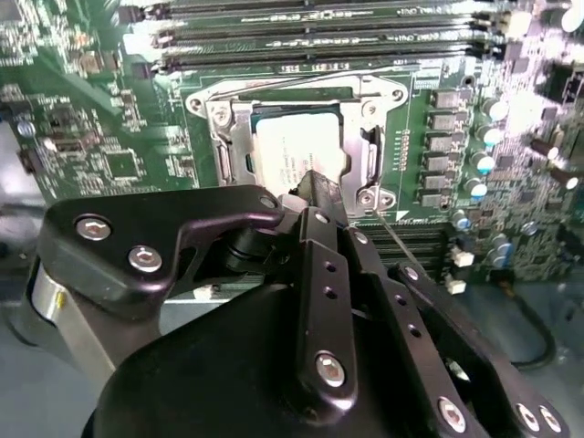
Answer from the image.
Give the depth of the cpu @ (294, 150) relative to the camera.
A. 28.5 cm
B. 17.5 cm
B.
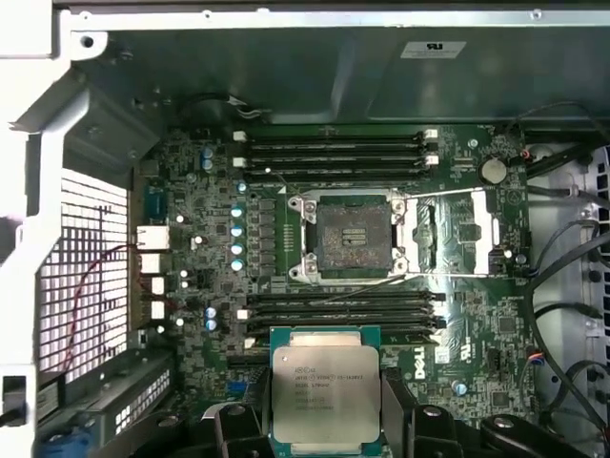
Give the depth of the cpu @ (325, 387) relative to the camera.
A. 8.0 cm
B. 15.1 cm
B.
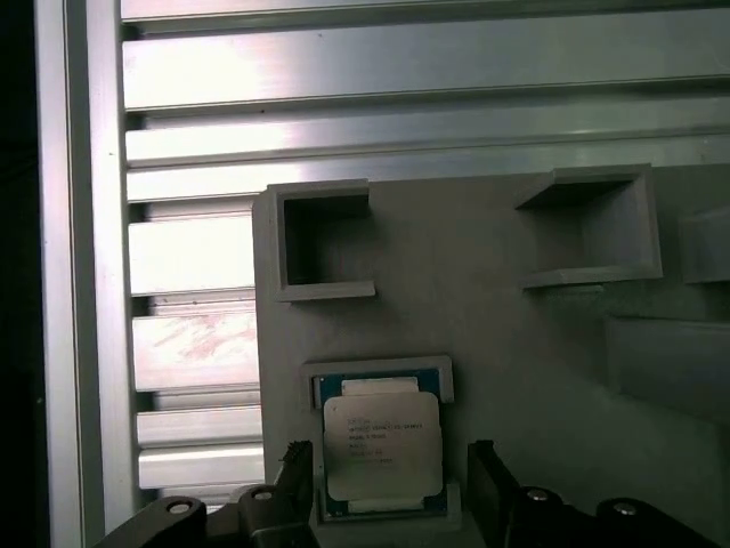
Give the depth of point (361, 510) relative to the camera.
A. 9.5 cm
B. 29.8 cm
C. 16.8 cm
C.
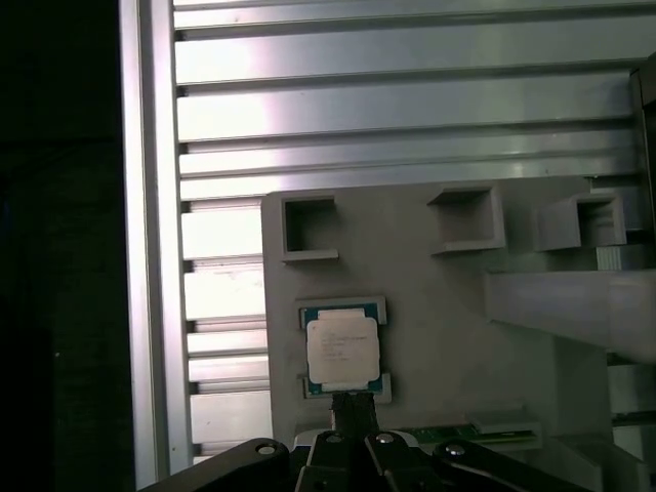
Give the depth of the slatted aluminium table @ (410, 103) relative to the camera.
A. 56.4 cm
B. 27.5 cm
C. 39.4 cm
B.
